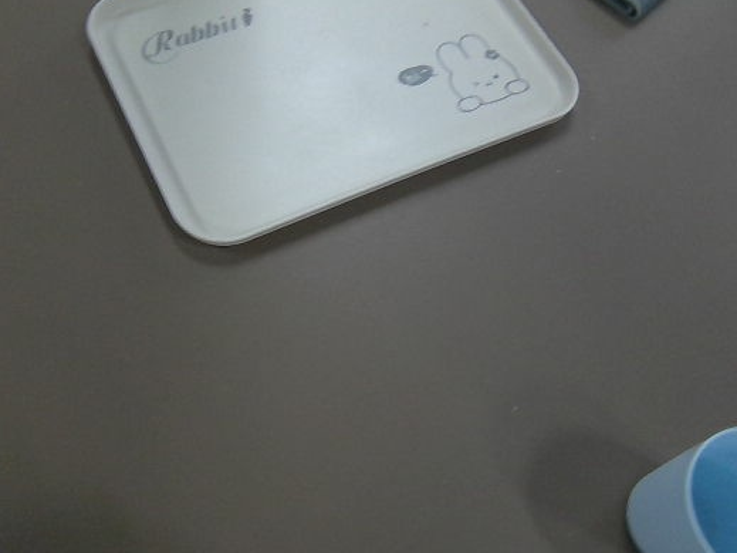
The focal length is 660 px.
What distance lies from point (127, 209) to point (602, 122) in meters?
0.341

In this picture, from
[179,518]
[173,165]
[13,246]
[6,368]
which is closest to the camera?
[179,518]

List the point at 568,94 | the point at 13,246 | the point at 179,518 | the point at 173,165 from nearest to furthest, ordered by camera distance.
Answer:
the point at 179,518
the point at 13,246
the point at 173,165
the point at 568,94

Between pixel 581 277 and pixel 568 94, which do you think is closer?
pixel 581 277

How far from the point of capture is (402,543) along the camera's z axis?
35.7cm

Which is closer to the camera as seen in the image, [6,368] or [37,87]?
[6,368]

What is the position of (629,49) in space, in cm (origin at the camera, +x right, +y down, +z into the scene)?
(20.4, -17.7, 52.9)

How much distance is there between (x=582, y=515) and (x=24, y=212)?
1.262 ft

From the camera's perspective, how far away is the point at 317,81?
0.480 m

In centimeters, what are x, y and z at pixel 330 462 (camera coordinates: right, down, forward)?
(-2.2, 10.6, 37.1)

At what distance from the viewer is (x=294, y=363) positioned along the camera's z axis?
39.3cm

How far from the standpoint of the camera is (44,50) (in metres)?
0.468

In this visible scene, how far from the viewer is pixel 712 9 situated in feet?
1.829

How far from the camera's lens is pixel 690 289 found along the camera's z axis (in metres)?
0.444

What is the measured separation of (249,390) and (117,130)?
8.02 inches

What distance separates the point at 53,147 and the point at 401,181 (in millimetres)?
232

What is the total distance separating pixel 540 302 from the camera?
1.402ft

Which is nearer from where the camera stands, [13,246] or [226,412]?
[226,412]

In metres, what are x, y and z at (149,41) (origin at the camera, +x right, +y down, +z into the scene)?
(-0.157, -0.168, 0.478)

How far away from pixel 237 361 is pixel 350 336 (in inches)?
2.73

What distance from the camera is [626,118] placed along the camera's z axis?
1.637 ft

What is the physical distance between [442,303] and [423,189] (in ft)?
0.275

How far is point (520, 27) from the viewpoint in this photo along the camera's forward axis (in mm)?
521
